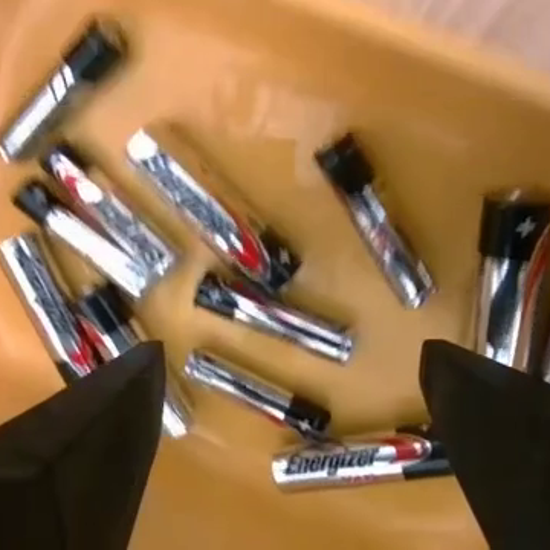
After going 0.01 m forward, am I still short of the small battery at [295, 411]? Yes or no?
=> yes
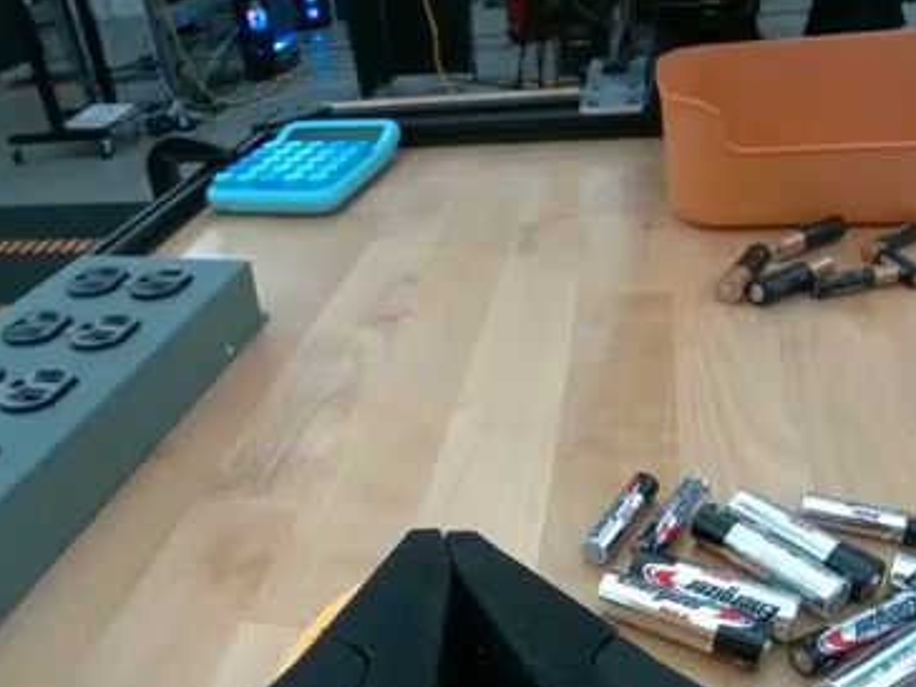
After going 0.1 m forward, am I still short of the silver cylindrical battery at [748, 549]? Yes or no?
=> yes
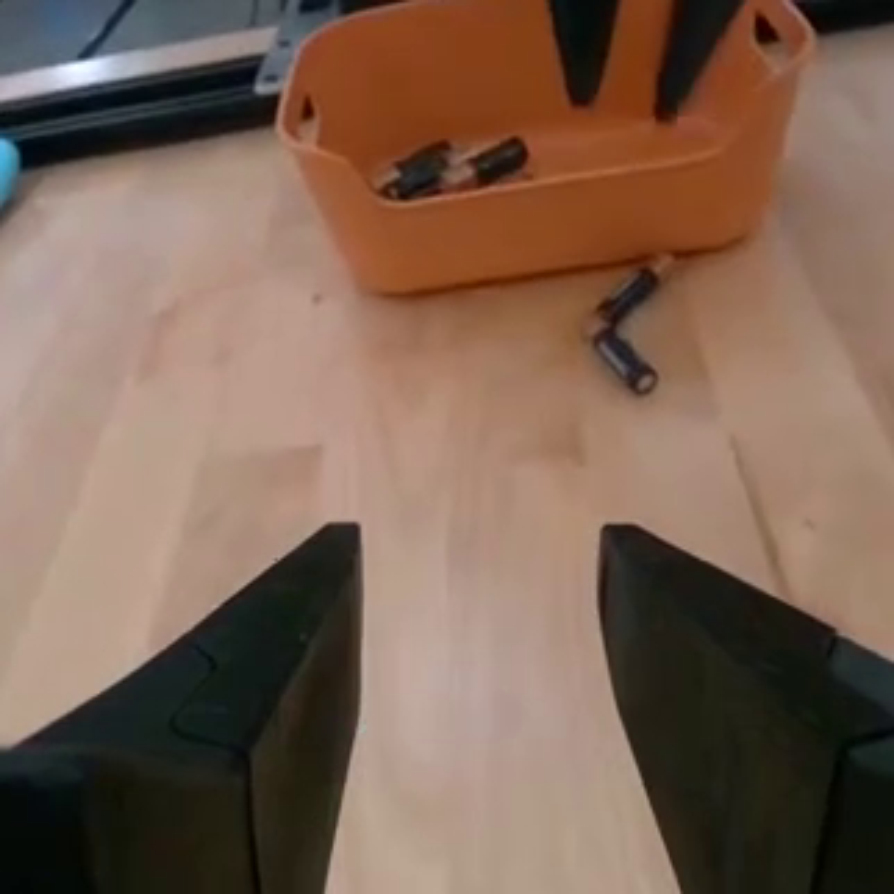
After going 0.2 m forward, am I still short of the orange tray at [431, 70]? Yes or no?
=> yes
